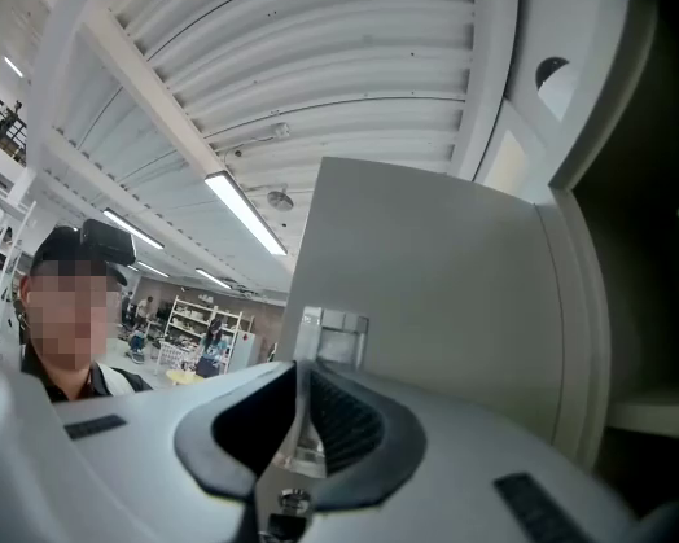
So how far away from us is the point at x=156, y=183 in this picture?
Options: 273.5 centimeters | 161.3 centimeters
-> 161.3 centimeters
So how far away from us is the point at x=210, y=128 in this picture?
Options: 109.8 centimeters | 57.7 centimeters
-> 109.8 centimeters
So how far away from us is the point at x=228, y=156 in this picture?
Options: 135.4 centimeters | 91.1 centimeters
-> 135.4 centimeters
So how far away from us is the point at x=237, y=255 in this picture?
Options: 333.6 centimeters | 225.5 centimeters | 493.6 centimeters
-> 333.6 centimeters
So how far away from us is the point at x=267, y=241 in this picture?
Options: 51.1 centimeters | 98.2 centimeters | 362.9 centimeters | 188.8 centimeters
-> 188.8 centimeters
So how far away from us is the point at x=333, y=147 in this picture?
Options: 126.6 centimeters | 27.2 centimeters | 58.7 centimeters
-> 126.6 centimeters
